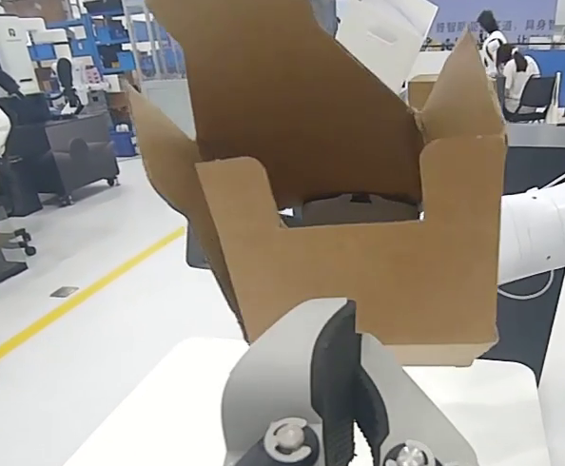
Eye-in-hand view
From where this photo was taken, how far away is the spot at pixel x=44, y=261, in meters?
Looks like 3.147 meters.

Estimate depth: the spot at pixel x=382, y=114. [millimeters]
The camera is 157 millimeters from the spot at pixel x=382, y=114.

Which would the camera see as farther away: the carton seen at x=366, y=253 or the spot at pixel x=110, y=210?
Looks like the spot at pixel x=110, y=210.

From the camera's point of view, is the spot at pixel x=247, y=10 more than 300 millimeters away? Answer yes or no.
No.

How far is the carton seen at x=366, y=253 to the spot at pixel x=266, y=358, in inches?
I'd say 2.2 inches.

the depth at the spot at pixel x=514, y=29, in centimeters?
Estimated at 618.4 centimeters.

